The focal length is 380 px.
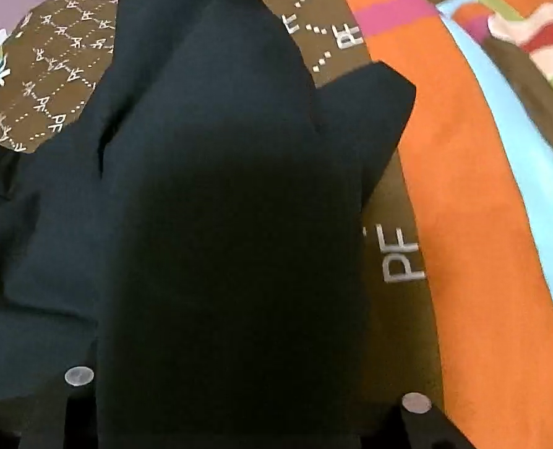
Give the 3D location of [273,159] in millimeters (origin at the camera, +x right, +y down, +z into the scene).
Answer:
(-1, -19, 113)

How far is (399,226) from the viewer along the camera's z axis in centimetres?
19.5

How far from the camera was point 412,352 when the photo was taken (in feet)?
0.523

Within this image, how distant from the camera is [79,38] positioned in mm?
603

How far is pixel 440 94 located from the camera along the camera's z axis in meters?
0.229

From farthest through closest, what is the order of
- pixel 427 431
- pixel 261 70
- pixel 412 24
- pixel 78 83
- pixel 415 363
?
1. pixel 78 83
2. pixel 412 24
3. pixel 415 363
4. pixel 261 70
5. pixel 427 431

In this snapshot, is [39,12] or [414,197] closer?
[414,197]

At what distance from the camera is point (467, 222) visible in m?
0.186

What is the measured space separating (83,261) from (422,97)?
22.5cm

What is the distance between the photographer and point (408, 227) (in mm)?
193

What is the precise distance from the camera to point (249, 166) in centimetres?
11.1

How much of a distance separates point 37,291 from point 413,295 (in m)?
0.168

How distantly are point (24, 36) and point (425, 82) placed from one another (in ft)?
2.805

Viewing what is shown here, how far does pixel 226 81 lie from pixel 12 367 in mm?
142

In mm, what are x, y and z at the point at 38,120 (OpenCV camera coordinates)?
(-314, -141, 423)

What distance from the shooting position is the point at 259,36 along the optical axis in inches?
5.40

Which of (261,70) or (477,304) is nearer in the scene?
(261,70)

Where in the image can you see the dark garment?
(224,179)
